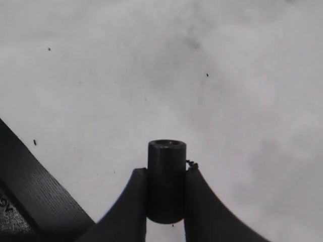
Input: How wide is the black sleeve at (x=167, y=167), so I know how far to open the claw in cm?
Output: 1.5
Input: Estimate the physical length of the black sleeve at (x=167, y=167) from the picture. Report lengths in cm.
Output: 3.5
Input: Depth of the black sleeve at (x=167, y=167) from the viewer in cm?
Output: 10.5
